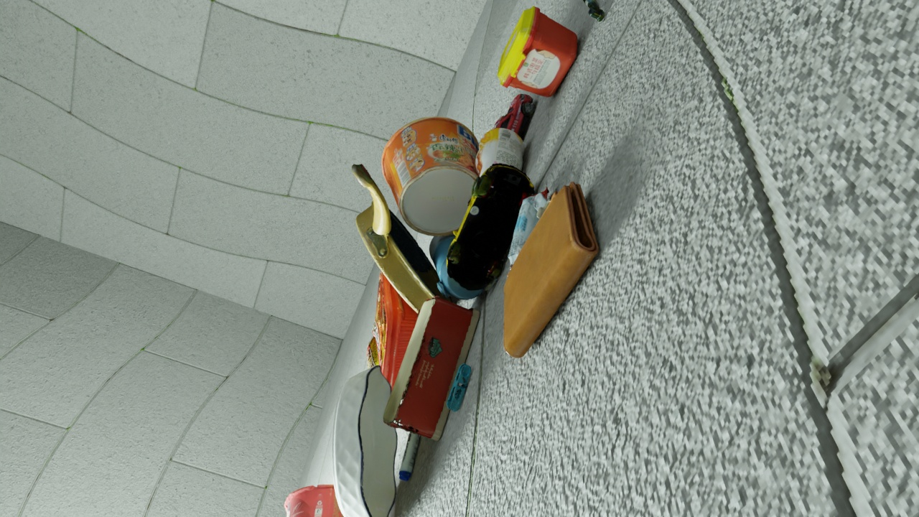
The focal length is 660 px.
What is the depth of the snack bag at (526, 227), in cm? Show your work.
Edges: (548, 189), (508, 258)
Actual span across the view: about 8.4 cm
Span in pixels = sqrt((548 - 508)^2 + (258 - 189)^2) = 80 px
Distance from the camera = focal length * actual span / span in pixels = 660 * 8.4 / 80 = 69.3 cm
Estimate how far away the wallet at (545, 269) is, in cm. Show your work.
Edges: (587, 205), (504, 347)
Actual span across the view: about 14.5 cm
Span in pixels = sqrt((587 - 504)^2 + (347 - 205)^2) = 164 px
Distance from the camera = focal length * actual span / span in pixels = 660 * 14.5 / 164 = 58.4 cm
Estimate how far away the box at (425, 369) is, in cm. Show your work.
Edges: (451, 303), (409, 431)
Actual span across the view: about 16.9 cm
Span in pixels = sqrt((451 - 409)^2 + (431 - 303)^2) = 135 px
Distance from the camera = focal length * actual span / span in pixels = 660 * 16.9 / 135 = 82.6 cm
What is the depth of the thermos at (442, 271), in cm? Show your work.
Edges: (434, 237), (468, 299)
Actual span across the view: about 9.9 cm
Span in pixels = sqrt((468 - 434)^2 + (299 - 237)^2) = 71 px
Distance from the camera = focal length * actual span / span in pixels = 660 * 9.9 / 71 = 92.0 cm
